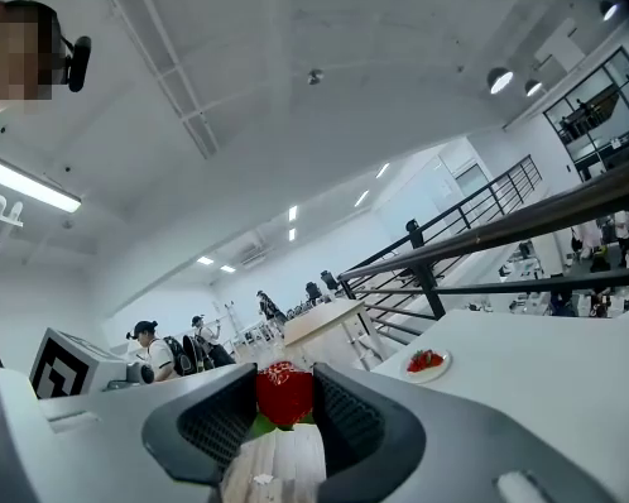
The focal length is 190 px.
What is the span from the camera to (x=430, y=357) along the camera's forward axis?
0.458 m

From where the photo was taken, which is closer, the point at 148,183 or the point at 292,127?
the point at 148,183

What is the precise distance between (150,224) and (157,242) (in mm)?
303

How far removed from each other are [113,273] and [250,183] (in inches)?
100.12

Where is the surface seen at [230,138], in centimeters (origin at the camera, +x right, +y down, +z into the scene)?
(-119.7, -172.9, 250.4)

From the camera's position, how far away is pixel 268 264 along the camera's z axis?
5.894 m

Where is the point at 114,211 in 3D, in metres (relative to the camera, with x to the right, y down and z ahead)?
(-2.823, -0.675, 1.865)

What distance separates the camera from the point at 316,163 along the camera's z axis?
106.24 inches

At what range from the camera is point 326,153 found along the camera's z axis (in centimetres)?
273.9

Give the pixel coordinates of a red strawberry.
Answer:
[283, 394]

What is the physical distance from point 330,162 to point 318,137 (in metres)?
0.453

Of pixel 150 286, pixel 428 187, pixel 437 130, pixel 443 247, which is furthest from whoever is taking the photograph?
pixel 428 187

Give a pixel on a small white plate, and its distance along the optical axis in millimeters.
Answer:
(431, 375), 410 millimeters

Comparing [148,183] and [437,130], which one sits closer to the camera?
[148,183]

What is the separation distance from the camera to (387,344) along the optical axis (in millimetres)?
1900

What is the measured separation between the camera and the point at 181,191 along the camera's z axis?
2.305m

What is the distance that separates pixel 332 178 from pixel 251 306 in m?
4.711

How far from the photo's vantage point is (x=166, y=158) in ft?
6.589

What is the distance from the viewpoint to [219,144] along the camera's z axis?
2.463 m
